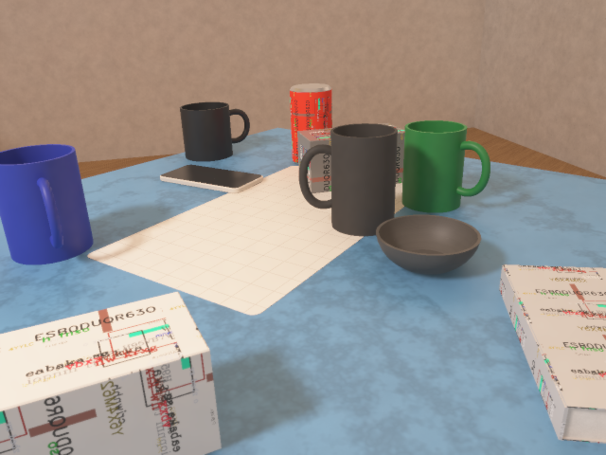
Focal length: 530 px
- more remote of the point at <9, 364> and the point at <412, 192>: The point at <412, 192>.
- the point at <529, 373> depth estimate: 36.9 cm.
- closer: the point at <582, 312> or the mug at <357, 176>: The point at <582, 312>.
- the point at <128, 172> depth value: 85.7 cm.
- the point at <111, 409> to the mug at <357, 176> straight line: 36.5 cm.
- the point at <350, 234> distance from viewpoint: 59.7 cm.
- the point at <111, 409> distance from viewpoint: 27.4 cm.
